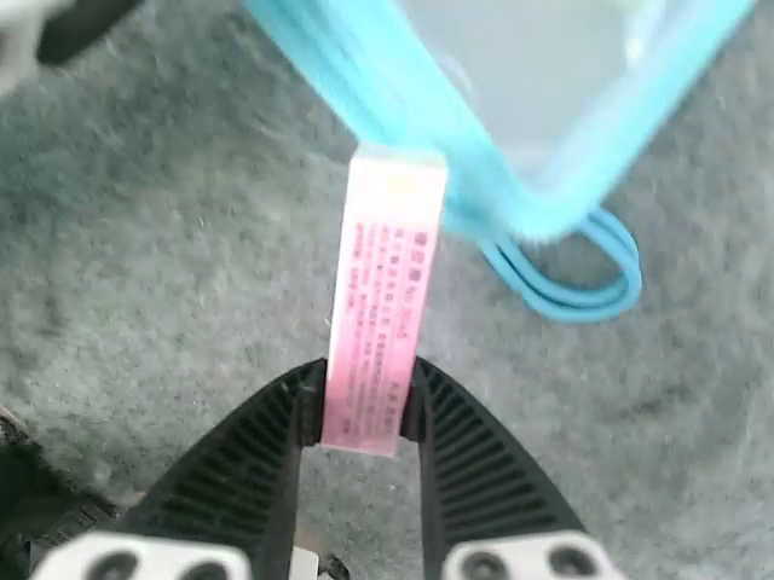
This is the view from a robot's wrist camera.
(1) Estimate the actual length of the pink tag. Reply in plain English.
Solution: It's about 6.8 centimeters long.
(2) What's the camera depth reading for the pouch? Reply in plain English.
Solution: 20.8 centimeters.
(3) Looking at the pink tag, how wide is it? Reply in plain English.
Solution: My estimate is 1.9 centimeters.
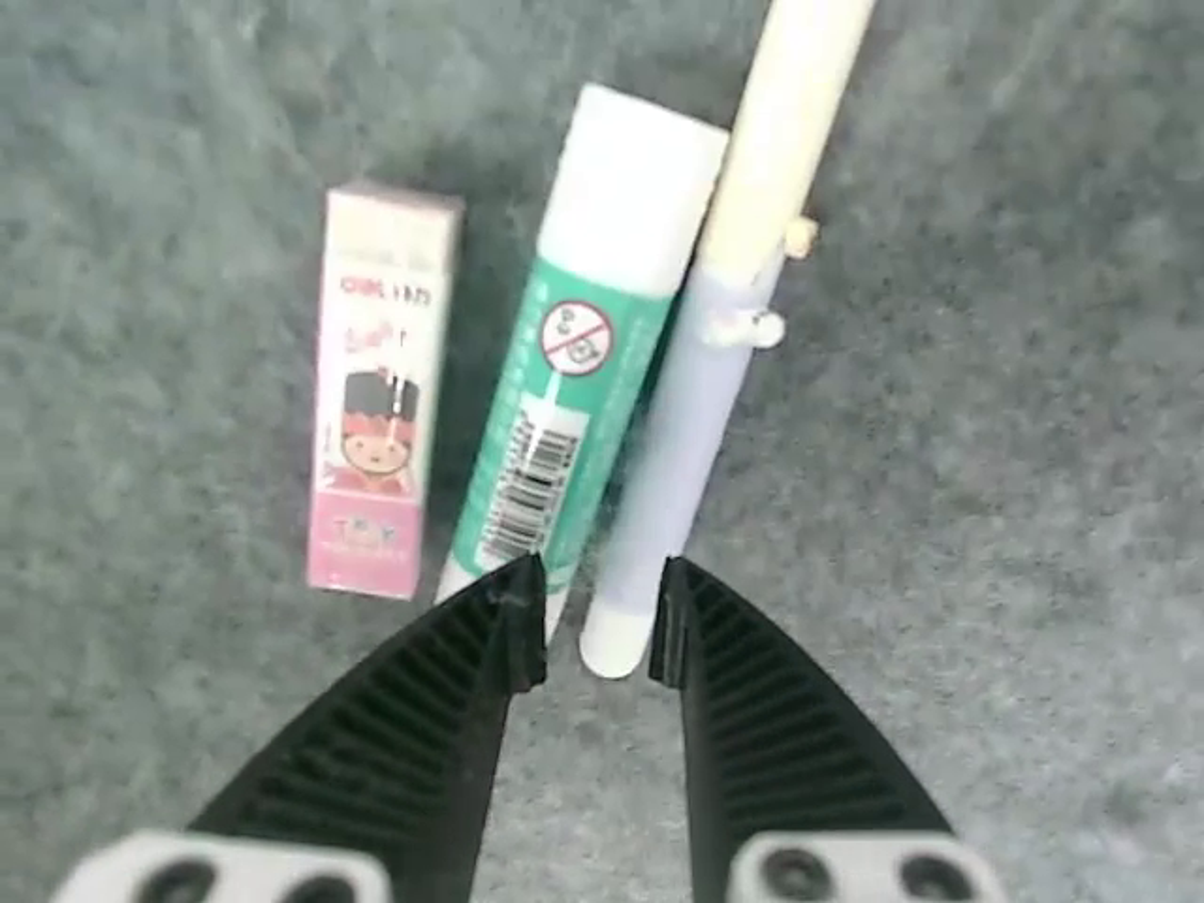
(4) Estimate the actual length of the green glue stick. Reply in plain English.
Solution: It's about 7.0 centimeters long.
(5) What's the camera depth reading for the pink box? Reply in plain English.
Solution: 12.0 centimeters.
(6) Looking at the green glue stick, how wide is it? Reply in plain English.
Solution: My estimate is 2.0 centimeters.
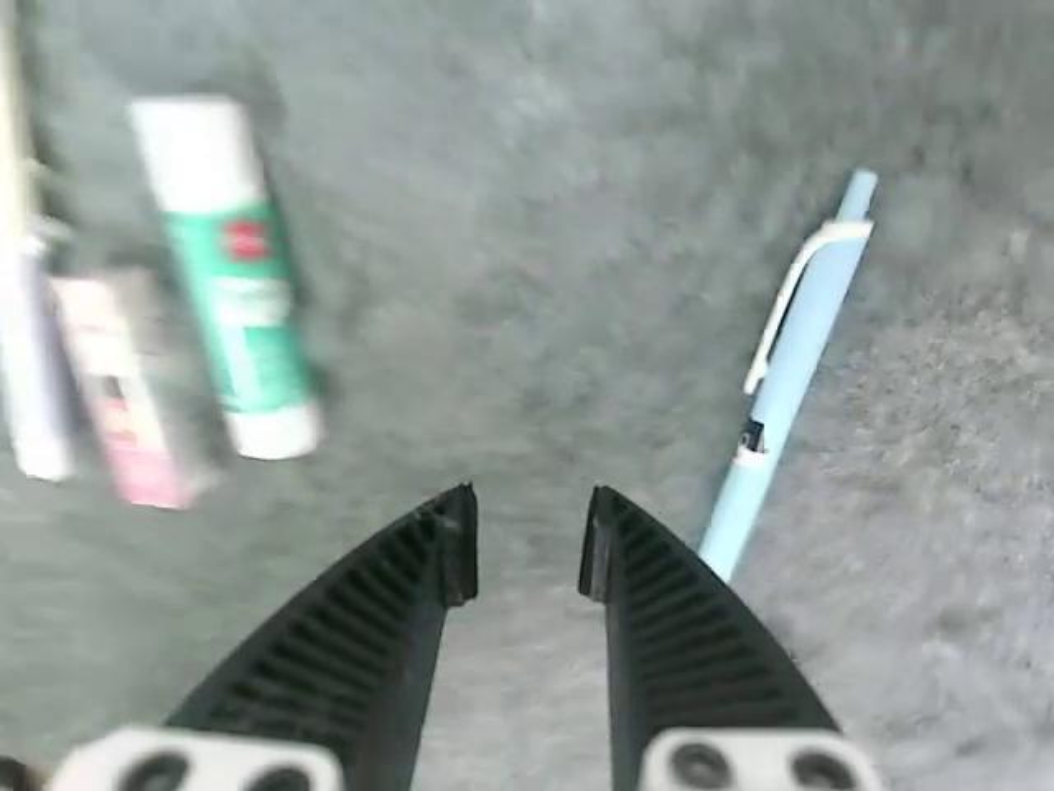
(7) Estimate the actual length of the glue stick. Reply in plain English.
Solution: It's about 8.6 centimeters long.
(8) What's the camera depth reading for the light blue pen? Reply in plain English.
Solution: 19.4 centimeters.
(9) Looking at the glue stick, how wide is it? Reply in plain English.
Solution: My estimate is 2.5 centimeters.
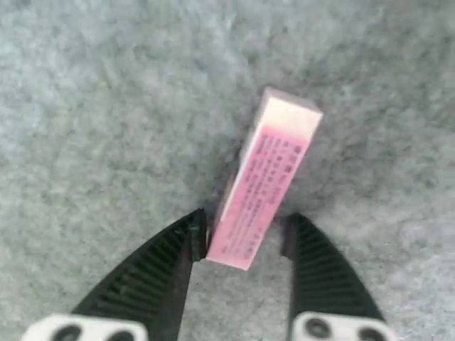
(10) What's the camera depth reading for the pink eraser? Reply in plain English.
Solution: 10.0 centimeters.
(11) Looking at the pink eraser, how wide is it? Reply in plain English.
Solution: My estimate is 1.7 centimeters.
